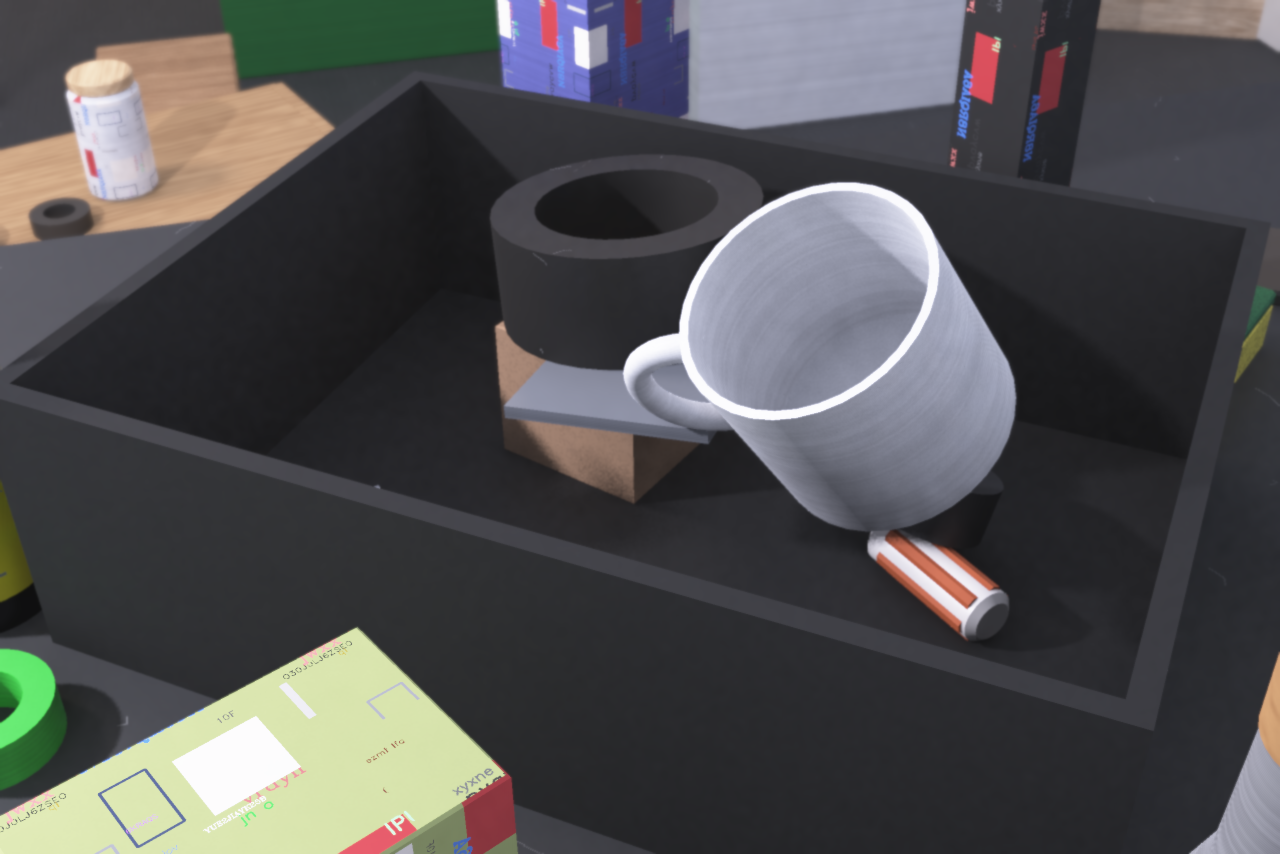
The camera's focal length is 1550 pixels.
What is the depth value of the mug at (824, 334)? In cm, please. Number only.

57.0

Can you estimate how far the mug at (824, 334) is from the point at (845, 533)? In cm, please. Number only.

11.5

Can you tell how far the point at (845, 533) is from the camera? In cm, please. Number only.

65.2

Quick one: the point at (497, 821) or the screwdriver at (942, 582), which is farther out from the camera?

screwdriver at (942, 582)

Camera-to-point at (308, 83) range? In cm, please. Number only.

300.9

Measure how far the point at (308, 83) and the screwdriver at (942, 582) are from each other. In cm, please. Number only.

263.4

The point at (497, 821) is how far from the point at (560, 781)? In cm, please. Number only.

17.8

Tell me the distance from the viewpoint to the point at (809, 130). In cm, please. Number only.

281.7

